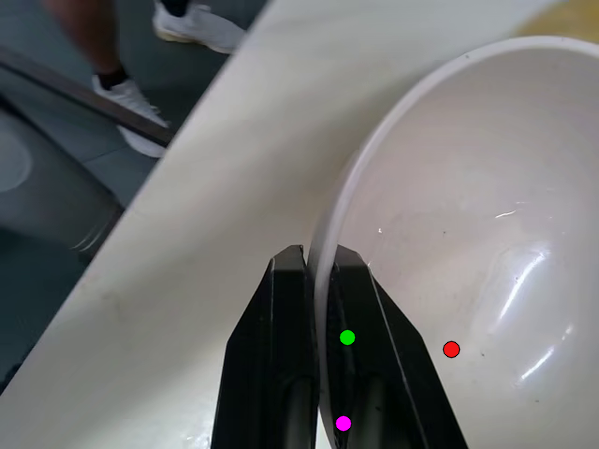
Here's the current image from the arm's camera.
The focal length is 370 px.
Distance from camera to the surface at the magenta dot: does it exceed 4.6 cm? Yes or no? yes
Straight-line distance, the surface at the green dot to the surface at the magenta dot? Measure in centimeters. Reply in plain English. The distance of the surface at the green dot from the surface at the magenta dot is about 1.6 cm.
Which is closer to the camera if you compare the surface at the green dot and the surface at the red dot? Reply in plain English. Between the surface at the green dot and the surface at the red dot, the one more in the foreground is the surface at the green dot.
